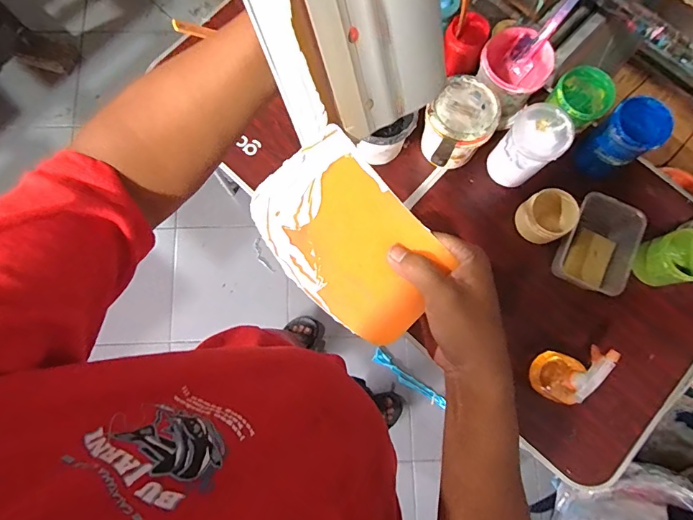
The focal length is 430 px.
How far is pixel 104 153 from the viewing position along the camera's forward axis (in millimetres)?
301

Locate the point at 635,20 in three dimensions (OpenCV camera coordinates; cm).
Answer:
(58.4, -48.5, 85.7)

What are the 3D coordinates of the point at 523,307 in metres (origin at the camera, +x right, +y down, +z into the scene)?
(0.328, 0.087, 0.797)

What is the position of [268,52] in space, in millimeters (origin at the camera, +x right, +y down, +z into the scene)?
(-47, -125, 254)

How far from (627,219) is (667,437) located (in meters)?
0.992

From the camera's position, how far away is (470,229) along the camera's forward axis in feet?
2.728

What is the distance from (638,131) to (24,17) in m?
2.115

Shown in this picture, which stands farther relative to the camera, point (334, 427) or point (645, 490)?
point (645, 490)

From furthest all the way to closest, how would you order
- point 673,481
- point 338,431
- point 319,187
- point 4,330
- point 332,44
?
point 673,481, point 338,431, point 319,187, point 332,44, point 4,330

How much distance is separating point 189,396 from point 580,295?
2.503 ft

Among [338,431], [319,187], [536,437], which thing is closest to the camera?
[319,187]

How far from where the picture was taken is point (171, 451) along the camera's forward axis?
25.3 centimetres

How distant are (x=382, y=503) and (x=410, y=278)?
0.675ft

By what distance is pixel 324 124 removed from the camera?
300 mm

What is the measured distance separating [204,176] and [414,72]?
18.1 cm

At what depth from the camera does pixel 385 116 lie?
322 mm

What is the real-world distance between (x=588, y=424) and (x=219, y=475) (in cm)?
72.5

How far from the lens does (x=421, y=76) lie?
0.314 m

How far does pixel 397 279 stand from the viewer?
0.314 meters

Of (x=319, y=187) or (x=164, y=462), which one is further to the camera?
(x=319, y=187)

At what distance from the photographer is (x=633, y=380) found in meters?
0.778

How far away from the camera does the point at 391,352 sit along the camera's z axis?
1457 millimetres

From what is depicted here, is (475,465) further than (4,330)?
Yes
